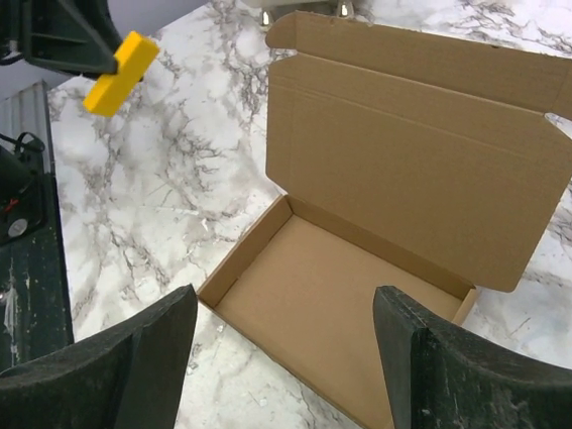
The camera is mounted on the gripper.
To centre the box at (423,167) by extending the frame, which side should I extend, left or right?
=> right
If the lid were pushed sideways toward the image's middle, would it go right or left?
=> left
